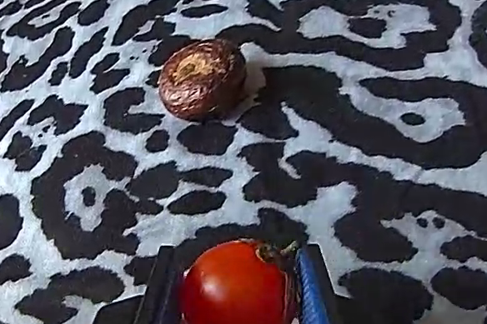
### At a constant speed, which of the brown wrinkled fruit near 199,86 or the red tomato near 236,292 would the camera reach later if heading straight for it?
the brown wrinkled fruit

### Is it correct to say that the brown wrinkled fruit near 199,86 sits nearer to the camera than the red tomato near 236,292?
no

